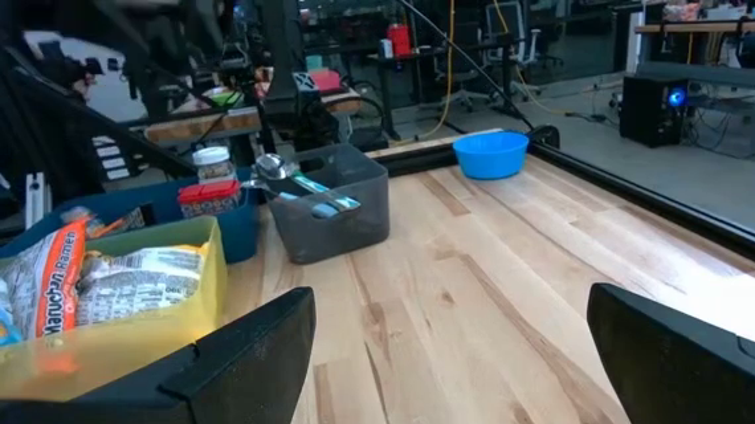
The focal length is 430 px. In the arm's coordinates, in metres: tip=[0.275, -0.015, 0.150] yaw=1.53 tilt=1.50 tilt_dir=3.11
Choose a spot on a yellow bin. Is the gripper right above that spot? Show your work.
Yellow bin: pixel (60, 365)
Where the gripper would land: below the image
Gap right in the image ≈ -0.287 m
Gap up in the image ≈ 0.144 m
Image right, in the arm's axes = (cos(yaw), sin(yaw)) = (cos(1.53), sin(1.53)) = (0.041, 0.999)
Image up, in the arm's axes = (-sin(yaw), cos(yaw)) = (-0.999, 0.041)
Move = gap right × image right + gap up × image up = -0.287 × (0.041, 0.999) + 0.144 × (-0.999, 0.041) = (-0.156, -0.281) m
Target = tip + move = (0.275, -0.015) + (-0.156, -0.281) = (0.119, -0.296) m
Distance to move = √((-0.156)² + (-0.281)²) = 0.321 m
Lined up (within 0.02 m)? 0.321 ≥ 0.02, so no
